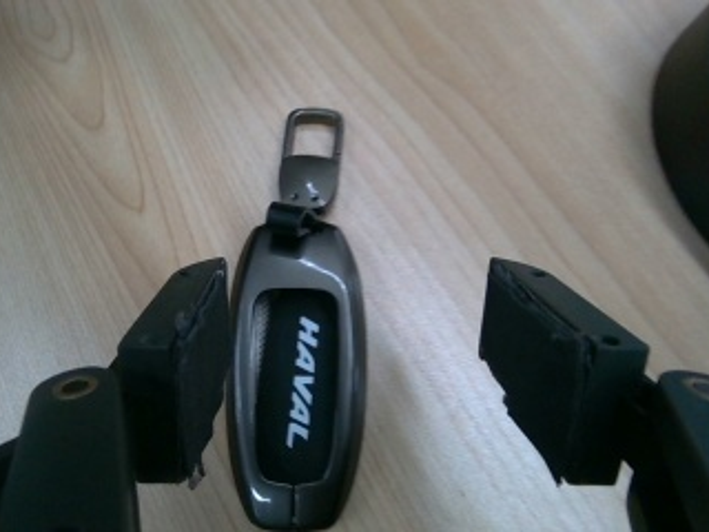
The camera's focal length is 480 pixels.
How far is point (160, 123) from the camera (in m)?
0.182
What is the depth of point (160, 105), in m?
0.185
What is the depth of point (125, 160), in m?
0.178
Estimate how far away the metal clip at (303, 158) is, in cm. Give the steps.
True size ≈ 2.1 cm
Edges: (281, 156), (340, 162)
Size in the image = √((340 - 281)² + (162 - 156)²) = 59 px
Depth = focal length × true size / size in the image = 480 × 2.1 / 59 = 17.1 cm
